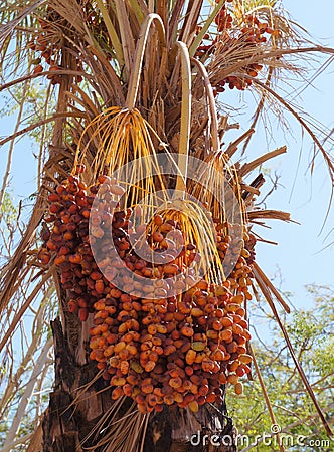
Question: What is the maximum extent of the fruit bunch at <148, 296>? Report lengths in m.
Answer: 0.59 m

Question: is the fruit bunch at <148, 296> over 0.2 m wide
Reply YES or NO.
Answer: YES

